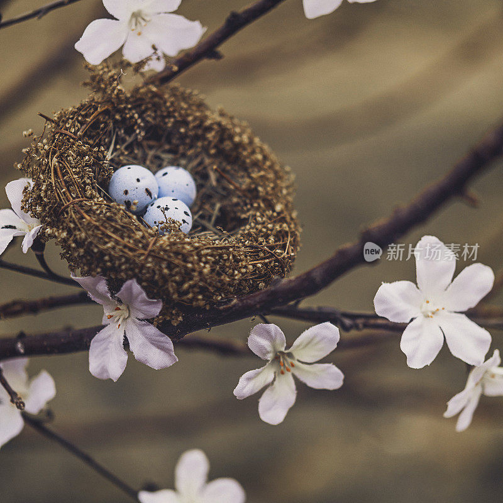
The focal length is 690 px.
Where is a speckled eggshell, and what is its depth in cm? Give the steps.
Position in the image: (133, 187)
Endpoints: (112, 178), (156, 197)
Size in pixels = √((156 - 112)² + (197 - 178)²) = 48 px
Physical size ≈ 1.4 cm
Distance = focal length · physical size / size in pixels = 690 · 1.4 / 48 = 20.1 cm
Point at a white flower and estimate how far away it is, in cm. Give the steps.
Position in the image: (437, 306)
Endpoints: (427, 236), (454, 355)
Size in pixels = √((454 - 427)² + (355 - 236)²) = 122 px
Physical size ≈ 3.2 cm
Distance = focal length · physical size / size in pixels = 690 · 3.2 / 122 = 18.1 cm
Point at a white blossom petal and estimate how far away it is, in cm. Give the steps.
Position in the image: (433, 265)
Endpoints: (431, 236), (436, 295)
Size in pixels = √((436 - 431)² + (295 - 236)²) = 59 px
Physical size ≈ 1.5 cm
Distance = focal length · physical size / size in pixels = 690 · 1.5 / 59 = 17.5 cm
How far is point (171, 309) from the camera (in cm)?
17.6
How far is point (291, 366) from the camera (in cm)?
18.7
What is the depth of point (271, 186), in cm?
22.1
